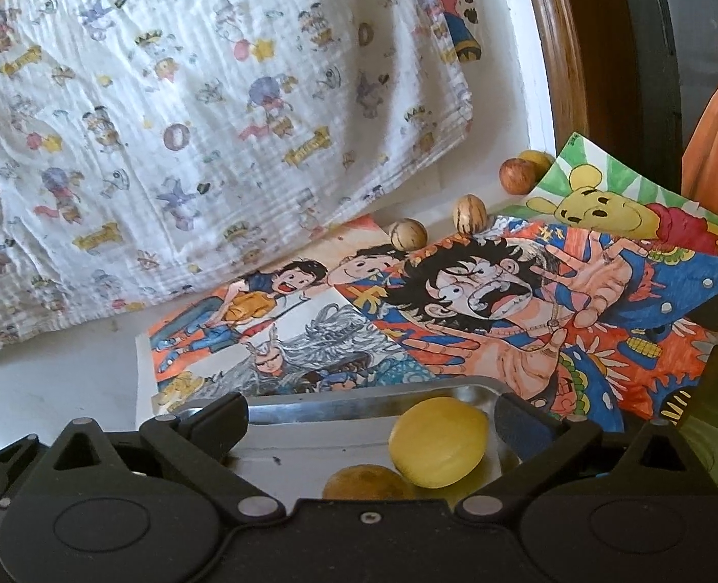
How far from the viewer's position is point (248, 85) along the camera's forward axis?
41.9 cm

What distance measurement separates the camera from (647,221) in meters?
0.42

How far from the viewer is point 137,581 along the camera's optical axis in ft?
0.10

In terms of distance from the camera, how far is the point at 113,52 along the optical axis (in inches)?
13.25

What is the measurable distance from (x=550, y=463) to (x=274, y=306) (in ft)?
1.46

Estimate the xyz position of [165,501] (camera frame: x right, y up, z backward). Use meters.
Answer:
(-0.032, -0.034, -0.050)

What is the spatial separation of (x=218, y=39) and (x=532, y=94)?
21.34 inches

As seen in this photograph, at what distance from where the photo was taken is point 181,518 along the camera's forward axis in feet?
0.15

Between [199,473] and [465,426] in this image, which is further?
[465,426]

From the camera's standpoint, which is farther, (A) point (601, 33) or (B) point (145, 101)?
(A) point (601, 33)

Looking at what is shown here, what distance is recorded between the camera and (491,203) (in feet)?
1.96

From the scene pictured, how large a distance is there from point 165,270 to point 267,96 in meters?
0.27

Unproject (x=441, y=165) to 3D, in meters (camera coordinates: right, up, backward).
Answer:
(0.136, 0.211, -0.605)

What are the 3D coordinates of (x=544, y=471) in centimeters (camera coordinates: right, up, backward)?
(3.5, -3.4, -6.1)

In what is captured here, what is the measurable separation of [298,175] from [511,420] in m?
0.45

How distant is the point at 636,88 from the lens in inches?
20.92

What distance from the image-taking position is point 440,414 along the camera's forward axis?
0.22 meters

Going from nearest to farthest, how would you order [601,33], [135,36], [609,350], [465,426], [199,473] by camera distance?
[199,473] < [465,426] < [609,350] < [135,36] < [601,33]

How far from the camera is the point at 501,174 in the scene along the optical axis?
23.46 inches

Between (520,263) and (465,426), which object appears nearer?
(465,426)

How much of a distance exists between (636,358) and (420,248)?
31.8 cm

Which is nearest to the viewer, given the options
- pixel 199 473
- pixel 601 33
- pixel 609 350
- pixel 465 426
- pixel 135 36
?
pixel 199 473

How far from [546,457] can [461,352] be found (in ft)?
0.89
